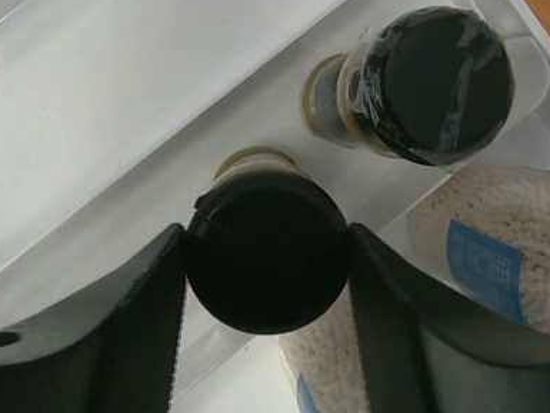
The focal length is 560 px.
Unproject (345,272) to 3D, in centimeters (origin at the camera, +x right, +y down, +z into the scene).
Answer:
(1.7, 1.6, 13.7)

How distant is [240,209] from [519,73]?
0.159m

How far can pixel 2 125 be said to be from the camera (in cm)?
22.4

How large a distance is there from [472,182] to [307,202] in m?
0.115

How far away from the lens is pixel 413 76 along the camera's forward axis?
137 mm

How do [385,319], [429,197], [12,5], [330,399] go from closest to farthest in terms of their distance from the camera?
[385,319] < [330,399] < [12,5] < [429,197]

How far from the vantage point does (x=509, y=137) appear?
25.8 centimetres

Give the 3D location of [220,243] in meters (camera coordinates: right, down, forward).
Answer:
(-0.013, 0.009, 0.132)

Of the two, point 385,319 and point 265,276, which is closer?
point 385,319

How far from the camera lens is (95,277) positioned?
24.1 cm

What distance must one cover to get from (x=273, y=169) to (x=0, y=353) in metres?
0.082

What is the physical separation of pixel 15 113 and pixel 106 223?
5.9cm

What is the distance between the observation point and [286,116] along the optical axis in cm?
24.1

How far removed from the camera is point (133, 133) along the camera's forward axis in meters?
0.232

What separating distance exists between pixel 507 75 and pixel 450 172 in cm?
8.6

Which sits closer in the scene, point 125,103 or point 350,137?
point 350,137

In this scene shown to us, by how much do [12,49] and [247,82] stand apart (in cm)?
9.7

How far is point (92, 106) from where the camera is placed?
22.8 cm

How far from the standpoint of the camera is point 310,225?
13.3 cm

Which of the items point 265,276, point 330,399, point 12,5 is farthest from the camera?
point 12,5

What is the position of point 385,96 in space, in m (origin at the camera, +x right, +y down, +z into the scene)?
(0.028, -0.028, 0.137)

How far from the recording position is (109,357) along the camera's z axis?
0.256 ft

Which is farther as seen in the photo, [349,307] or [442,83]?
[349,307]
